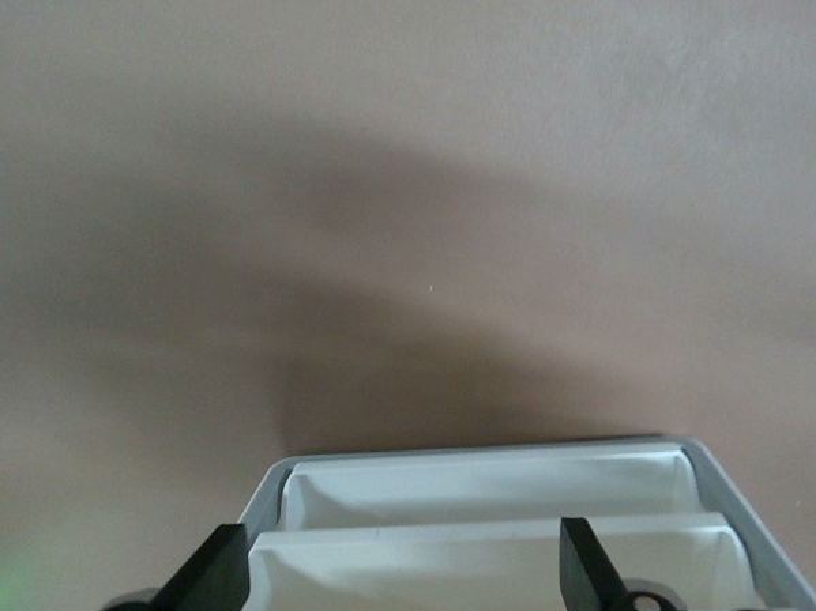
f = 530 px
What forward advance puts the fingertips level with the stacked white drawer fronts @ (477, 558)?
Approx. 4.1 in.
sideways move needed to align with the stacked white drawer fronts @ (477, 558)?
Right 1.2 in.
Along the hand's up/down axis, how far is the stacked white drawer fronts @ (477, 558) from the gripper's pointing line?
Down 2.5 in.
